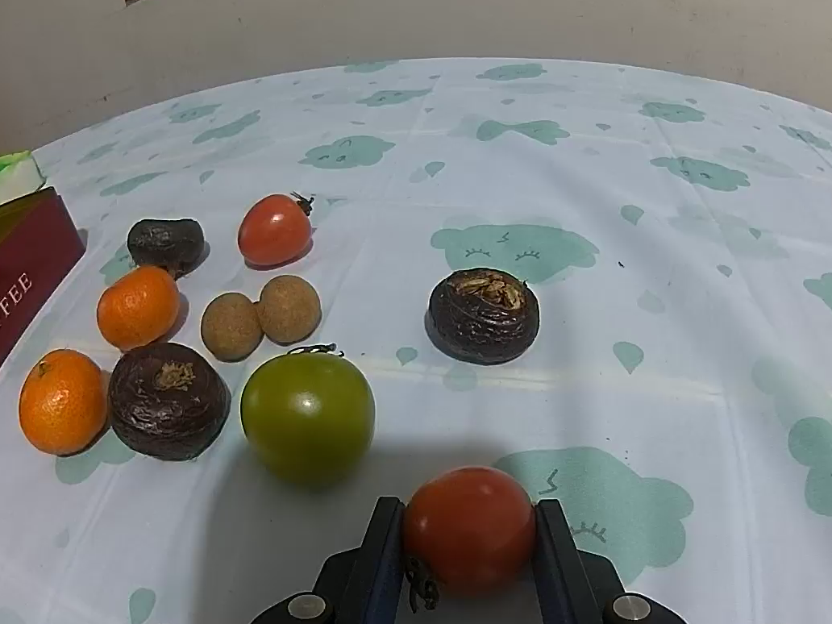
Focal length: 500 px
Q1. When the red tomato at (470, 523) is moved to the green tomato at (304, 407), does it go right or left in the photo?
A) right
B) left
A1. B)

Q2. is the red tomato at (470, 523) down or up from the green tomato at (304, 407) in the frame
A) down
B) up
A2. A)

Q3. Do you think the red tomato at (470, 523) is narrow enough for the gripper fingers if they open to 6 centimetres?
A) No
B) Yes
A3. B)

